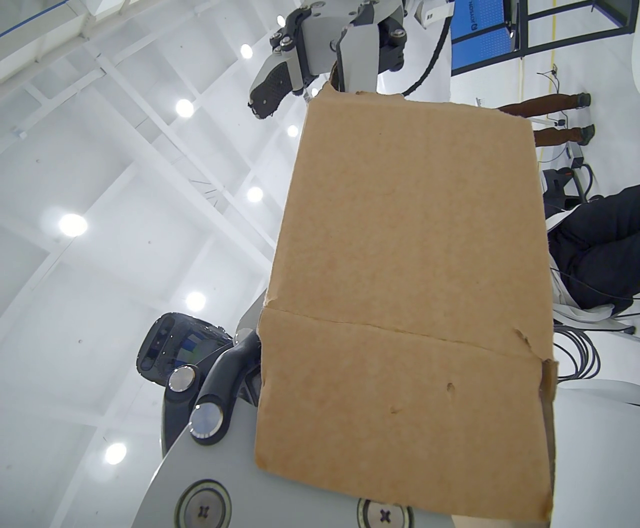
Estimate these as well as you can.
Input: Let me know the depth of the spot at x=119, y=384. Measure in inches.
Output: 120.6 in
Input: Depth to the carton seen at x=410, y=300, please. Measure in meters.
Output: 0.056 m
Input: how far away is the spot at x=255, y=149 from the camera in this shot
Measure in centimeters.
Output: 416.7 cm
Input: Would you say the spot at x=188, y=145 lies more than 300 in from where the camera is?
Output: no
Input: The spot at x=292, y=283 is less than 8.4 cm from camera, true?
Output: yes
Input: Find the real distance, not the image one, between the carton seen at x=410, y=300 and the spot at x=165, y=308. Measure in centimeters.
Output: 387.3 cm
